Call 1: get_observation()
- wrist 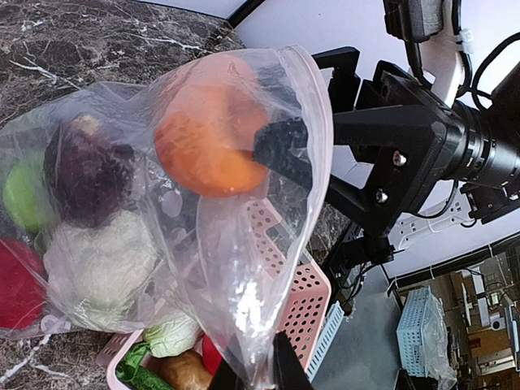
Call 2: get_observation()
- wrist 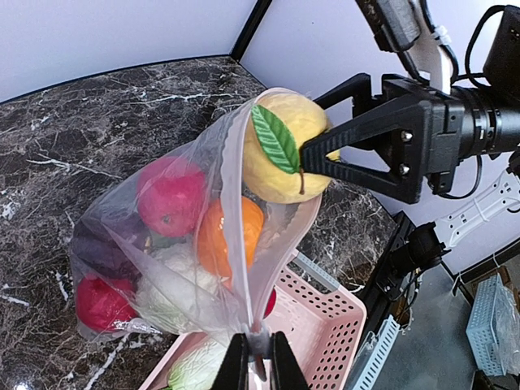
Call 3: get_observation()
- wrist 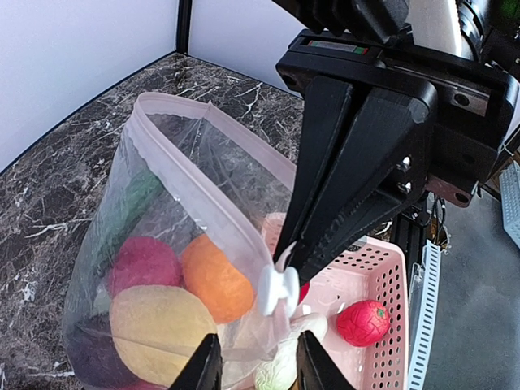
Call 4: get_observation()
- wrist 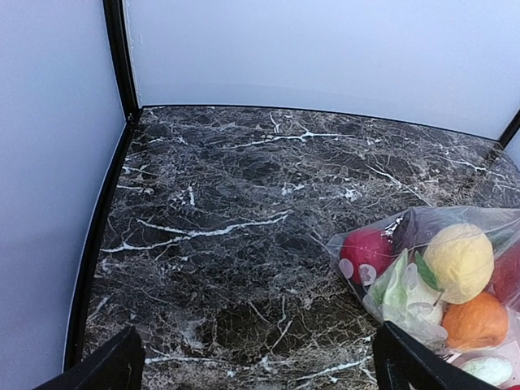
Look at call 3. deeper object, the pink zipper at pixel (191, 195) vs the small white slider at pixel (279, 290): the pink zipper
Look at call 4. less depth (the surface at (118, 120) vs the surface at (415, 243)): the surface at (415, 243)
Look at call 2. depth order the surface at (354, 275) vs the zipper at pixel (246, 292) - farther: the surface at (354, 275)
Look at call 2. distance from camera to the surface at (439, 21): 18.1 inches
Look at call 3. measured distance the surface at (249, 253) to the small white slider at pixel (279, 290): 0.8 inches
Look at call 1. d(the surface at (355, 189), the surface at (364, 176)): 27.4 inches
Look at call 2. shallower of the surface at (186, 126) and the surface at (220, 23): the surface at (186, 126)
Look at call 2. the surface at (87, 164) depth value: 15.6 inches
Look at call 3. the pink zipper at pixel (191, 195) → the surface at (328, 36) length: 3.6 inches
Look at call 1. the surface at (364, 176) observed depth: 30.4 inches
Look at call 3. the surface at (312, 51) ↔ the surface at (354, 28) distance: 0.9 inches
